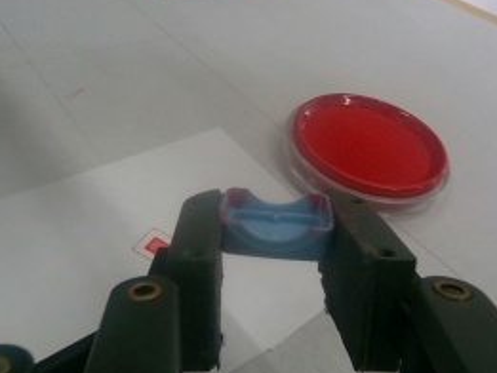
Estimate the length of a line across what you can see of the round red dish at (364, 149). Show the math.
Physical span ≈ 7.4 cm
Edges: (291, 124), (446, 177)
Span in pixels = √((446 - 291)² + (177 - 124)²) = 164 px
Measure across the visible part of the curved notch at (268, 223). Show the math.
Physical span ≈ 2.3 cm
Edges: (221, 220), (333, 229)
Span in pixels = √((333 - 221)² + (229 - 220)²) = 112 px
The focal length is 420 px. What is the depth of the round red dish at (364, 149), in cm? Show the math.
Distance from the camera = focal length · physical span / span in pixels = 420 · 7.4 / 164 = 19.0 cm
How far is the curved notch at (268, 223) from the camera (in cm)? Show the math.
Distance from the camera = focal length · physical span / span in pixels = 420 · 2.3 / 112 = 8.6 cm
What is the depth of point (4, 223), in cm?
15.6
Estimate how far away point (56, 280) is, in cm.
14.1
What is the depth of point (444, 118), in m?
0.25
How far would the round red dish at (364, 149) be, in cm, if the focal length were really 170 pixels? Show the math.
Distance from the camera = focal length · physical span / span in pixels = 170 · 7.4 / 164 = 7.7 cm
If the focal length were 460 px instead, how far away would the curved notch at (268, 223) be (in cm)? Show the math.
Distance from the camera = focal length · physical span / span in pixels = 460 · 2.3 / 112 = 9.4 cm
